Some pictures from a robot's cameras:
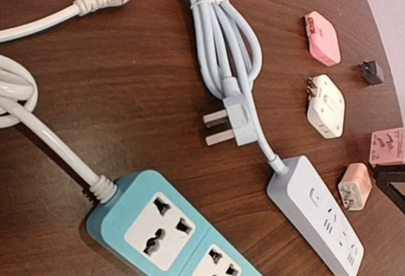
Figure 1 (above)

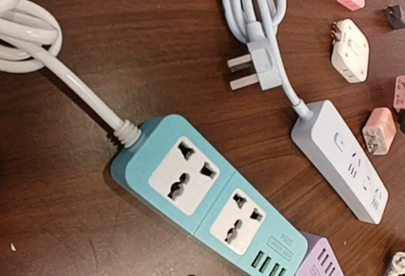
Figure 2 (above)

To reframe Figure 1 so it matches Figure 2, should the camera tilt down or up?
Down.
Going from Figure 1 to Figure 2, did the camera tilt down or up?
Down.
